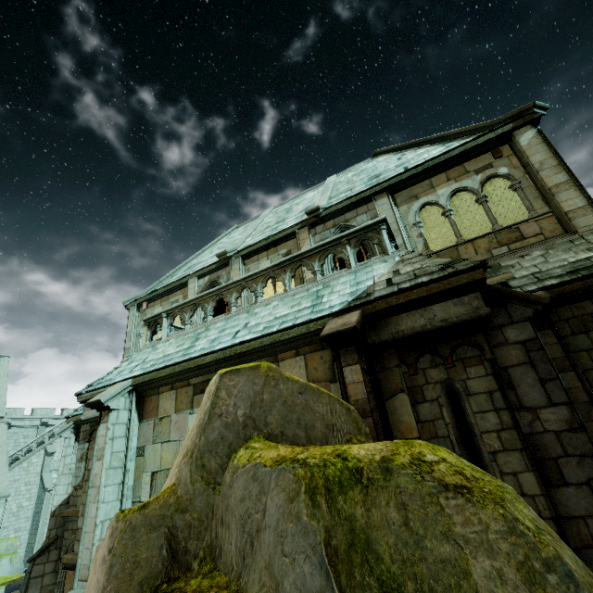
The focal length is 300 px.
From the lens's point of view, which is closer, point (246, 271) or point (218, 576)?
point (218, 576)

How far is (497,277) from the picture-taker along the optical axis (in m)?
7.39

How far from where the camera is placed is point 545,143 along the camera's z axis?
848 centimetres

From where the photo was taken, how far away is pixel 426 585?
176 cm

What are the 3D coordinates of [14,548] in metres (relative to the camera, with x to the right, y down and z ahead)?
(-22.82, 20.35, 23.98)

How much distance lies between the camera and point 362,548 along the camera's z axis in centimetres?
192

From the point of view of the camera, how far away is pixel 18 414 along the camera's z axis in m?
34.3

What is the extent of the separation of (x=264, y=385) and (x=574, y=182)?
958 centimetres

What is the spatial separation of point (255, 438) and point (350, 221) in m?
8.79

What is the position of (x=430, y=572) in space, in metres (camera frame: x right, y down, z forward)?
(0.81, 1.68, 1.80)

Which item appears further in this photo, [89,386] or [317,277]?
[89,386]

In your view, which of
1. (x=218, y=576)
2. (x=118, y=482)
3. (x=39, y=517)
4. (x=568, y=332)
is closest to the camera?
(x=218, y=576)

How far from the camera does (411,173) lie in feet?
33.0

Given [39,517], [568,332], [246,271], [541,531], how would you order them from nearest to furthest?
[541,531] < [568,332] < [246,271] < [39,517]

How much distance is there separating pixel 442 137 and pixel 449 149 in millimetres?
2253

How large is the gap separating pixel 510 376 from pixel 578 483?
1.57m

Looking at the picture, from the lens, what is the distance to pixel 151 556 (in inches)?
120

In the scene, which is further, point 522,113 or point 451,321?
point 522,113

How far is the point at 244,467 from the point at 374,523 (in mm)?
1481

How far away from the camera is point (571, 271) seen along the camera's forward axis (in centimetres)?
645

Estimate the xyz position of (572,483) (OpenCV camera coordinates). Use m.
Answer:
(3.93, 2.66, 4.23)

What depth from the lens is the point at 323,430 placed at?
3965 millimetres

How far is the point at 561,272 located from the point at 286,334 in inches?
244
